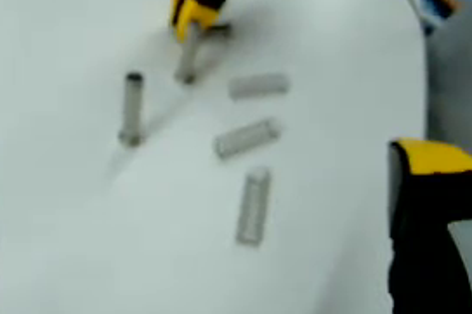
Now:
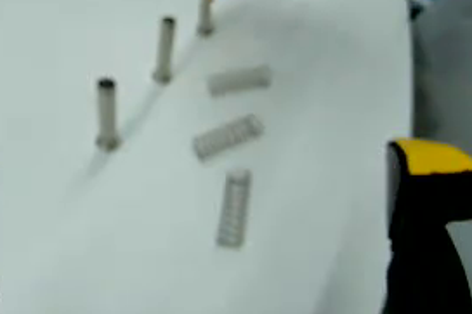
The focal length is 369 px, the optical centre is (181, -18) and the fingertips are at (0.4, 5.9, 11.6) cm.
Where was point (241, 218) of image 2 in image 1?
[260, 216]
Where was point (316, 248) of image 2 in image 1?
[330, 249]
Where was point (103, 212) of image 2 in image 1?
[123, 206]
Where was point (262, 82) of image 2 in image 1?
[282, 88]
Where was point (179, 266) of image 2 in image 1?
[196, 262]
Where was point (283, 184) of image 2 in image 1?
[300, 186]
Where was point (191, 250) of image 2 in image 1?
[207, 248]
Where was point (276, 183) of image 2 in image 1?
[294, 184]
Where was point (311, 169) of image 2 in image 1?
[327, 172]
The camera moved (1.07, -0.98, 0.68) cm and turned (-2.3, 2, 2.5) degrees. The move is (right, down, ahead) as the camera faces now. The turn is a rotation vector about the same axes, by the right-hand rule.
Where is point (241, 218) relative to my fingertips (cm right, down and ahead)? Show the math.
Match in image 1: (260, 216)
Lens distortion: noticeable, but triangulation still works here
Without the rotation = (260, 216) rotated by (2.3, -2, -2.5) degrees = (254, 191)
Shift in y = 191 - 218 = -27 px
Pixels from centre = 191 - (-18) = 209 px
Depth = (focal length * move down - pixels from centre * move ahead) / shift = (369 * (-0.98) - 209 * 0.68) / (-27) = (-361.62 - 142.12) / (-27) = -503.74 / (-27) = 18.7 cm
Right of the camera ≈ 3.7 cm
Down from the camera ≈ 14.2 cm
Offset = (right, down, depth) - fingertips = (3.7, 14.2, 18.7) - (0.4, 5.9, 11.6) = (3.3, 8.3, 7.1) cm
Is that point where the fingertips would close? no
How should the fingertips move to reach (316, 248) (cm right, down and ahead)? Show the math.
Match in image 1: (330, 249)
Lens distortion: noticeable, but triangulation still works here
Without the rotation = (330, 249) rotated by (2.3, -2, -2.5) degrees = (322, 218)
Shift in y = 218 - 248 = -30 px
Pixels from centre = 218 - (-18) = 236 px
Depth = (focal length * move down - pixels from centre * move ahead) / shift = (369 * (-0.98) - 236 * 0.68) / (-30) = (-361.62 - 160.48) / (-30) = -522.1 / (-30) = 17.4 cm
Right of the camera ≈ 8.4 cm
Down from the camera ≈ 16.7 cm
Offset = (right, down, depth) - fingertips = (8.4, 16.7, 17.4) - (0.4, 5.9, 11.6) = (8.0, 10.8, 5.8) cm
Is that point where the fingertips would close? no
